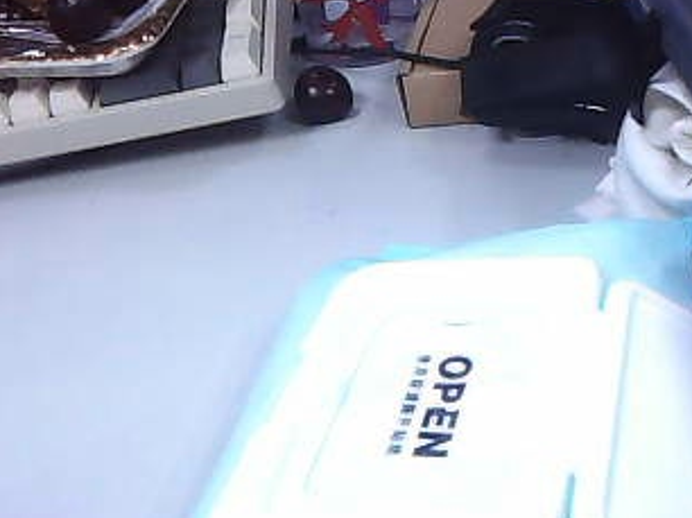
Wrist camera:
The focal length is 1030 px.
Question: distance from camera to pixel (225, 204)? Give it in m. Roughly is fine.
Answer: ~0.46 m

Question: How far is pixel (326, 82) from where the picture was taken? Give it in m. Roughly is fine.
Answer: ~0.52 m

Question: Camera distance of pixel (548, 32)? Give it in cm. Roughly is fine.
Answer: ~44 cm

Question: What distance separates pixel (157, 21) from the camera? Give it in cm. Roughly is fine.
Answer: ~49 cm

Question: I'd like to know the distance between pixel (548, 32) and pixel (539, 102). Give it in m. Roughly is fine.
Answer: ~0.03 m

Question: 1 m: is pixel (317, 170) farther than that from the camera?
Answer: no

